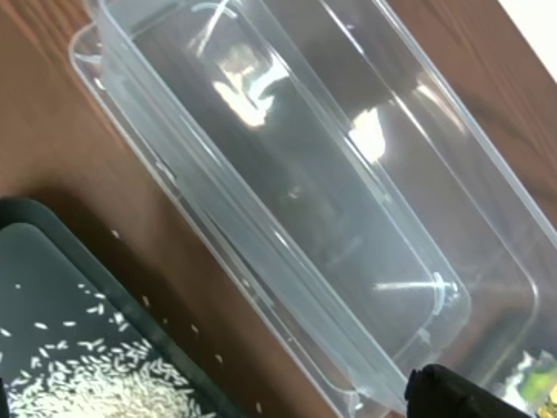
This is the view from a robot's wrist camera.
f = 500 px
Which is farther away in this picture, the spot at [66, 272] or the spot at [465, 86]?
spot at [465, 86]
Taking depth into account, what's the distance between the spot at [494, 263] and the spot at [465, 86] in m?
0.166
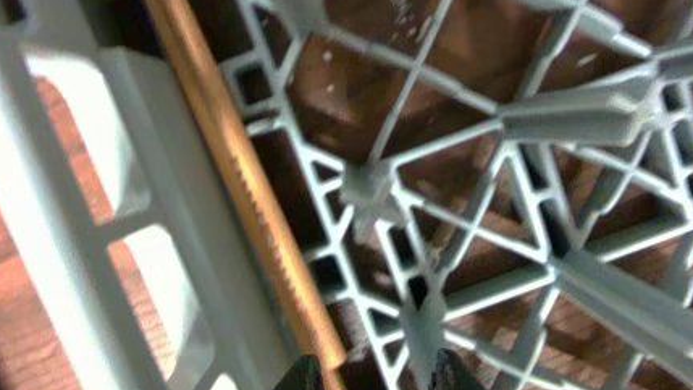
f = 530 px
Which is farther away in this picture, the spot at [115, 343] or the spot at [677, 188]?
spot at [677, 188]
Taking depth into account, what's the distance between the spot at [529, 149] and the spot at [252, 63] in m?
0.095
